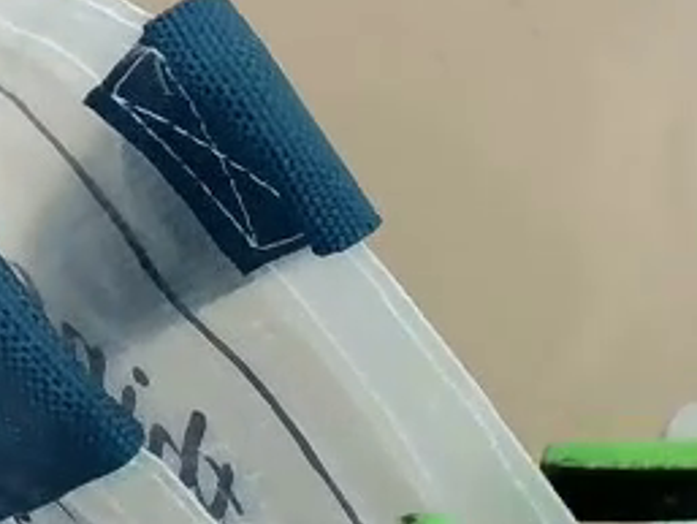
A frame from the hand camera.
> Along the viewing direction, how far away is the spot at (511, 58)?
544mm
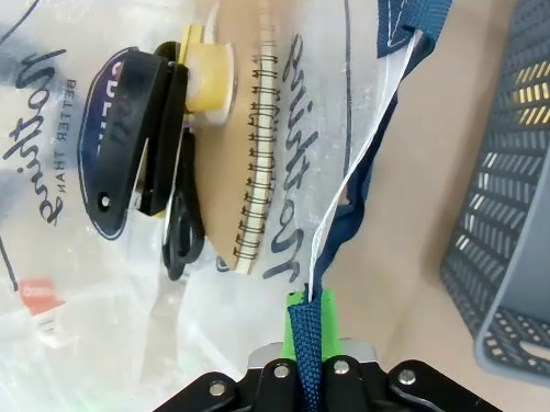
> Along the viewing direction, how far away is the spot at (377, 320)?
336mm
